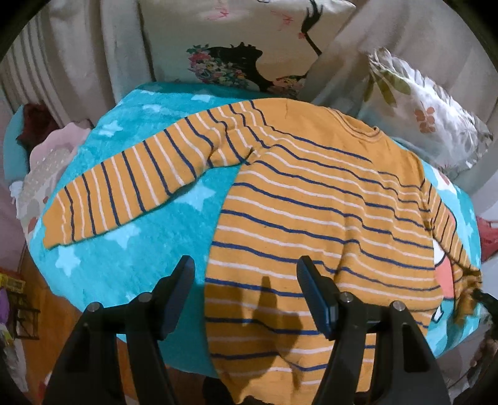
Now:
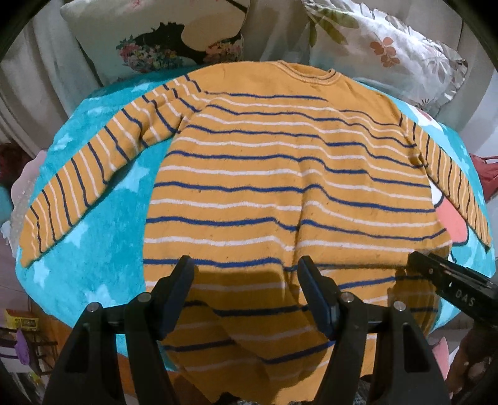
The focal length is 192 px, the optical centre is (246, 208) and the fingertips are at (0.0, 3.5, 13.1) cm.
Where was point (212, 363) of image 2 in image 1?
[254, 370]
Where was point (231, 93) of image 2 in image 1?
[294, 135]
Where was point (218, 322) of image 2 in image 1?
[270, 338]
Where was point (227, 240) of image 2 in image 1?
[285, 274]
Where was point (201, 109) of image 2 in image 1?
[269, 146]
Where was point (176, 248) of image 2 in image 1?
[243, 274]
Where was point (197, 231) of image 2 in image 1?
[262, 262]
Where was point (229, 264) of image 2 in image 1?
[286, 294]
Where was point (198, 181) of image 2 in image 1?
[264, 217]
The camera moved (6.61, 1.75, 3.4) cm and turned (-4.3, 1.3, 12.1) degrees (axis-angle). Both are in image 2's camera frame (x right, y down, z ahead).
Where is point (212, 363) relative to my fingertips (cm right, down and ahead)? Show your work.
Same point in image 1: (254, 370)
Lens distortion: too large to triangulate
Estimated depth ≈ 12.1 cm
Right of the camera ≈ -2.8 cm
Down from the camera ≈ 13.0 cm
From the fingertips = (right, down, depth) - fingertips = (-2.8, 13.0, 12.1) - (0.0, 3.5, 13.1) = (-2.8, 9.5, -1.0) cm
If I closed now, would that point be between the fingertips? no
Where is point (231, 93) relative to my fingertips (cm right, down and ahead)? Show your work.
Same point in image 1: (294, 135)
Lens distortion: too large to triangulate
Estimated depth ≈ 24.6 cm
Right of the camera ≈ -2.2 cm
Down from the camera ≈ -17.0 cm
From the fingertips = (right, down, depth) - fingertips = (-2.2, -17.0, 24.6) - (0.0, 3.5, 13.1) = (-2.2, -20.5, 11.5) cm
If I closed now, would that point be between the fingertips? no
